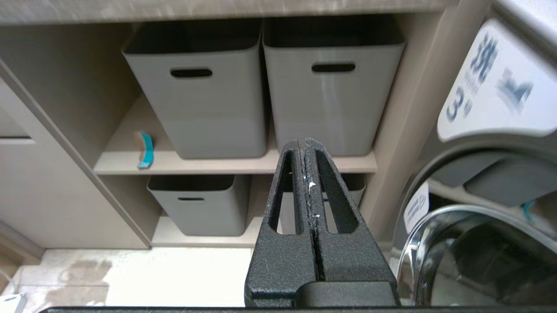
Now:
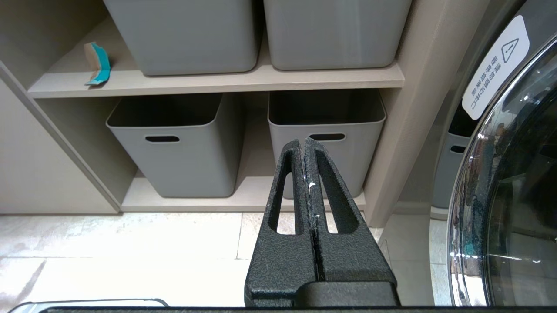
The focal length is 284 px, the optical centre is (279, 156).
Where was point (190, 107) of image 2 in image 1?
hidden
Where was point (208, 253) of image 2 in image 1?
[223, 283]
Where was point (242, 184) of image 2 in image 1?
[250, 225]
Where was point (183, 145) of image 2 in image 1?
[207, 203]
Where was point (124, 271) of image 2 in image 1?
[156, 298]
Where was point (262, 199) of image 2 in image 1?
hidden
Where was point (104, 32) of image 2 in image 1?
[141, 108]
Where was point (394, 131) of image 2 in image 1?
[370, 200]
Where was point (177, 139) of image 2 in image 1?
[202, 199]
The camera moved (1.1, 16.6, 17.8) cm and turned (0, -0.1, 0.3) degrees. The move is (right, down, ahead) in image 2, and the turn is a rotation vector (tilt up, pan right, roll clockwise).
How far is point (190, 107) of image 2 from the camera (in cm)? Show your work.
Same point in image 1: hidden, so can't triangulate
Estimated depth ≈ 89.7 cm
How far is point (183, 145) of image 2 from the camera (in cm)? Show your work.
Same point in image 1: (207, 203)
Lens distortion: small
Without the rotation = (207, 203) rotated by (0, 0.1, -0.3) degrees = (208, 203)
Parallax in y = 203 − 145 = 58 px
Pixels from centre = 203 − 156 = 47 px
Depth = (focal length × move down − pixels from centre × move ahead) / parallax = (284 × 16.6 − 47 × 17.8) / 58 = (4714.4 − 836.6) / 58 = 3877.8 / 58 = 66.9 cm
